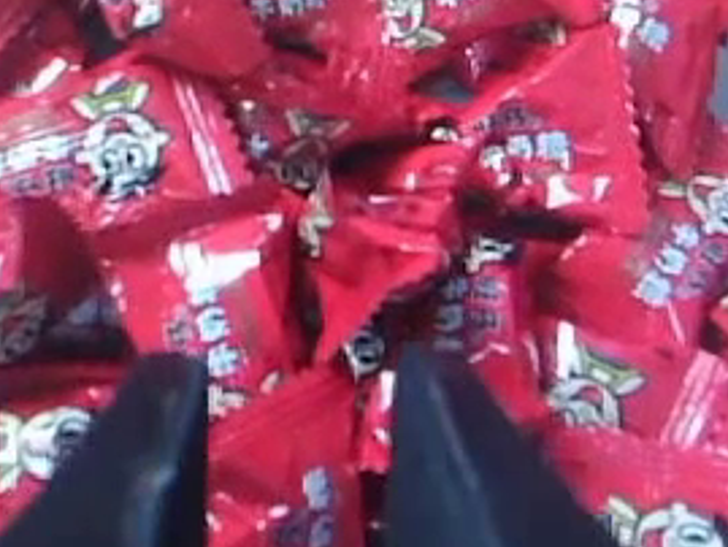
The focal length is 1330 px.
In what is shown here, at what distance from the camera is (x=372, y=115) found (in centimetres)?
20.3

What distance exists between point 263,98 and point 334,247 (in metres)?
0.03

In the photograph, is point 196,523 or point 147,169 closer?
point 196,523

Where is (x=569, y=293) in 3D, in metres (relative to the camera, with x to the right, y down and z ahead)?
(0.029, 0.003, 0.194)

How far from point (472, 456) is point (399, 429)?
1.6 centimetres

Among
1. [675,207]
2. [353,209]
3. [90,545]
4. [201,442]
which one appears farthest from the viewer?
[675,207]

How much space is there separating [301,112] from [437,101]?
0.078 ft

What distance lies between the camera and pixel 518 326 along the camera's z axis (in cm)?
17.8

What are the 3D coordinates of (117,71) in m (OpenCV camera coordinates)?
(-0.035, -0.028, 0.186)

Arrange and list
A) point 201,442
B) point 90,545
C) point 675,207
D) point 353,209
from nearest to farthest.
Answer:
1. point 90,545
2. point 201,442
3. point 353,209
4. point 675,207

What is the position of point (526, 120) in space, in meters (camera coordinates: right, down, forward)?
(0.024, -0.022, 0.194)

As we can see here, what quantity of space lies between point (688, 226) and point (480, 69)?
4.0 cm

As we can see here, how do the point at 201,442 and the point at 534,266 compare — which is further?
the point at 534,266

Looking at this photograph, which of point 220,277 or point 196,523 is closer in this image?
point 196,523

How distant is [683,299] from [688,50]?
3.8 cm

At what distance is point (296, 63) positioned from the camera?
0.664 feet

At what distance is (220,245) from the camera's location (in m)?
0.18

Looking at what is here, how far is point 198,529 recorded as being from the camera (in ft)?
0.36

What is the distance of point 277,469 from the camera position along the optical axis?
16.5cm

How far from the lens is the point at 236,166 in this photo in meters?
0.19

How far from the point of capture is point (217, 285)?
180 mm

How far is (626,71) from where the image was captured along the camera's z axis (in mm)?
194
